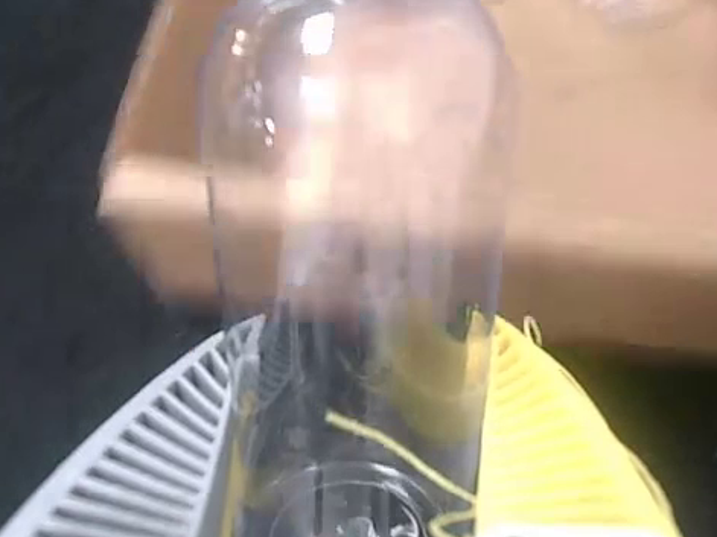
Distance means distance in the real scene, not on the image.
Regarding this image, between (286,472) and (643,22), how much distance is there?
199 mm

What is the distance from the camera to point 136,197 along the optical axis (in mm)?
134

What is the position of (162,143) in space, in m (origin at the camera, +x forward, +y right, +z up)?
(0.151, -0.043, 0.027)

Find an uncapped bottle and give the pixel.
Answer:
(353, 113)

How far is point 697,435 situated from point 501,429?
10.0 cm

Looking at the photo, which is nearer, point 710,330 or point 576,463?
point 576,463

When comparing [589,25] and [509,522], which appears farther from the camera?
[589,25]

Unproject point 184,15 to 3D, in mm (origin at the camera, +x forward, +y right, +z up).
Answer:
(153, -39, 56)

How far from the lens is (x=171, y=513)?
8.8 centimetres

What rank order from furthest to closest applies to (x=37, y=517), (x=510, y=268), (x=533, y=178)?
1. (x=533, y=178)
2. (x=510, y=268)
3. (x=37, y=517)

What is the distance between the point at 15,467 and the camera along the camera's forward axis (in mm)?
174

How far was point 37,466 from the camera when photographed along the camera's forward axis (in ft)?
0.572

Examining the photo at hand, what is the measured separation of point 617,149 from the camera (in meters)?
0.207

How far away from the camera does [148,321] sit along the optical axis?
19.0 centimetres

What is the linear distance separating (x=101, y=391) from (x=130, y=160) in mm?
72

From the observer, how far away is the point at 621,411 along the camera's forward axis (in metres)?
0.177

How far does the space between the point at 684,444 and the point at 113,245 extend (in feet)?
0.531

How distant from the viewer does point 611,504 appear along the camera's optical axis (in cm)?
8.5
